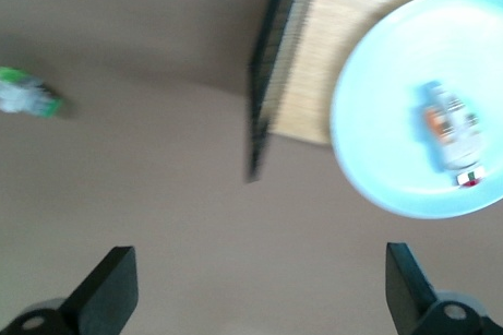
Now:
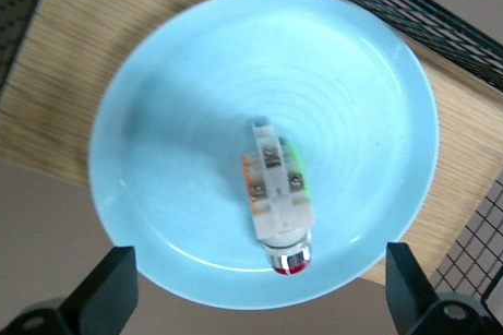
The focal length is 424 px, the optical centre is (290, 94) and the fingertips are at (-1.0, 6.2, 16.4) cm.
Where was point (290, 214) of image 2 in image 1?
[469, 142]
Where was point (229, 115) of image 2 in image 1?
[413, 81]
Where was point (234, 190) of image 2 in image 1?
[419, 134]
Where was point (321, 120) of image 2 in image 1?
[478, 76]
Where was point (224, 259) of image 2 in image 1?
[414, 185]
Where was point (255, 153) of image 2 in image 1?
[438, 104]
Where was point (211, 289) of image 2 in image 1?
[408, 205]
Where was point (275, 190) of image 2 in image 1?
[457, 126]
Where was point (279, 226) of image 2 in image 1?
[462, 151]
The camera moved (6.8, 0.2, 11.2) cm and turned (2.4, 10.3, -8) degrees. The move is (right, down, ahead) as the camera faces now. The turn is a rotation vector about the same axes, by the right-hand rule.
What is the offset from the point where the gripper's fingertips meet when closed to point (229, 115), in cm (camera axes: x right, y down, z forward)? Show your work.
In image 1: (413, 81)
Lens distortion: small
With the camera's turn undone = (413, 81) rotated by (-2.4, -10.3, 8) degrees = (333, 110)
Parallax in x = 333 − 229 = 104 px
Pixels from centre = 333 − 290 = 43 px
Depth = (focal length × move right − pixels from centre × move ahead) ÷ parallax = (424 × 6.8 − 43 × 11.2) ÷ 104 = (2883.2 − 481.6) ÷ 104 = 2401.6 ÷ 104 = 23.1 cm
Right of the camera = (x − centre x) × depth ÷ focal length = (229 − 290) × 23.1 ÷ 424 = -3.3 cm
Down from the camera = (y − centre y) × depth ÷ focal length = (115 − 94) × 23.1 ÷ 424 = 1.1 cm
Offset = (right, down, depth) − fingertips = (-3.3, 1.1, 23.1) − (-1.0, 6.2, 16.4) = (-2.3, -5.1, 6.7) cm
Between the fingers? no
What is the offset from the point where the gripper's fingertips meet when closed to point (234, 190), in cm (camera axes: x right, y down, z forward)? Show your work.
In image 1: (419, 134)
Lens distortion: small
With the camera's turn undone = (419, 134) rotated by (-2.4, -10.3, 8) degrees = (332, 162)
Parallax in x = 332 − 234 = 98 px
Pixels from centre = 332 − 290 = 42 px
Depth = (focal length × move right − pixels from centre × move ahead) ÷ parallax = (424 × 6.8 − 42 × 11.2) ÷ 98 = (2883.2 − 470.4) ÷ 98 = 2412.8 ÷ 98 = 24.6 cm
Right of the camera = (x − centre x) × depth ÷ focal length = (234 − 290) × 24.6 ÷ 424 = -3.2 cm
Down from the camera = (y − centre y) × depth ÷ focal length = (190 − 94) × 24.6 ÷ 424 = 5.6 cm
Offset = (right, down, depth) − fingertips = (-3.2, 5.6, 24.6) − (-1.0, 6.2, 16.4) = (-2.2, -0.6, 8.2) cm
Between the fingers? no
